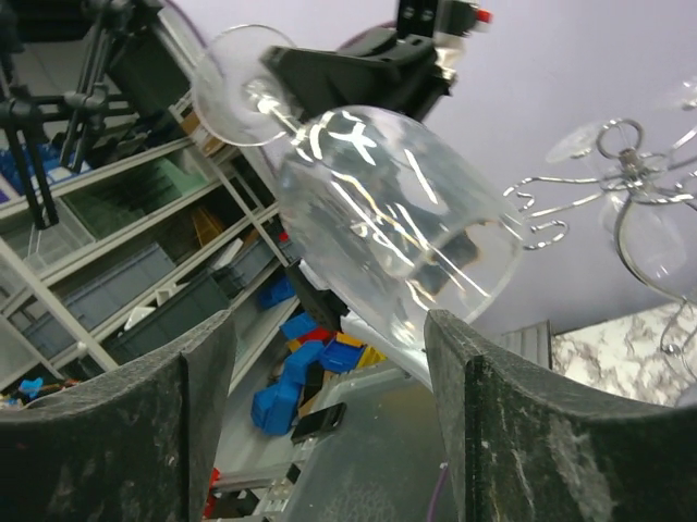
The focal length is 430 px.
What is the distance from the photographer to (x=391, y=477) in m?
0.696

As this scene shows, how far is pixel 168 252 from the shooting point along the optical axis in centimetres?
234.7

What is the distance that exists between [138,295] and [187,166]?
3.101 ft

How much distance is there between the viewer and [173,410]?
91 mm

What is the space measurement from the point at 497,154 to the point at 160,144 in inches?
96.47

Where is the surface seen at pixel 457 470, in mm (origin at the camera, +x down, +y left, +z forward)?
(52, -27, 106)

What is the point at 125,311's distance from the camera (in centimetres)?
191.6

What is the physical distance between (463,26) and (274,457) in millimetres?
2510

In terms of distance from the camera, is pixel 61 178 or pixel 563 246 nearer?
pixel 563 246

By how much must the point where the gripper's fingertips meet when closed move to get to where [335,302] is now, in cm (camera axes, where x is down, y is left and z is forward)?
(4.0, 1.4, 47.5)

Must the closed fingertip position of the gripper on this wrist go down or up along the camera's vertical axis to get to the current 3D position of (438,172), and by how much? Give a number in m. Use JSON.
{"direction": "up", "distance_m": 0.046}

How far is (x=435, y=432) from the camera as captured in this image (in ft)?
2.375

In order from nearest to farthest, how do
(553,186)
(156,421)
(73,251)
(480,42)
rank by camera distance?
1. (156,421)
2. (480,42)
3. (553,186)
4. (73,251)

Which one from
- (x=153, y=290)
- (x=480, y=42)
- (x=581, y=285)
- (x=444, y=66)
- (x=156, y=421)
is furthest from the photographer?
(x=153, y=290)

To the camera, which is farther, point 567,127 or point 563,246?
point 563,246

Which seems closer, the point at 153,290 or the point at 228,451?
the point at 153,290

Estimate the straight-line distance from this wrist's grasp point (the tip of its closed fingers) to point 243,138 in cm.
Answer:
15.5

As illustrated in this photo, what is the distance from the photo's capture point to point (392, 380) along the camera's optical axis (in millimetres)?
945

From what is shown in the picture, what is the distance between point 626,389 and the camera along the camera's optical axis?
572 millimetres

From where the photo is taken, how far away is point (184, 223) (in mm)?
2545

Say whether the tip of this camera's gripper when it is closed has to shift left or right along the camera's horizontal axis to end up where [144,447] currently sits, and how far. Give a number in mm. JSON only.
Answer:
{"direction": "left", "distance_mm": 31}

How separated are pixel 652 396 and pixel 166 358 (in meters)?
0.635

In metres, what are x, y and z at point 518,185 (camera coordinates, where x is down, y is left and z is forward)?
(-0.123, -0.267, 0.677)

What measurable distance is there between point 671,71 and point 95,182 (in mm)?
2251

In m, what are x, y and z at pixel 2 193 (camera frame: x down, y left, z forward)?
(-0.297, 1.475, 1.795)

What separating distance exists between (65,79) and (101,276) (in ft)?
4.972

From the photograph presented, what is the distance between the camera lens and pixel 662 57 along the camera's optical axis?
552 mm
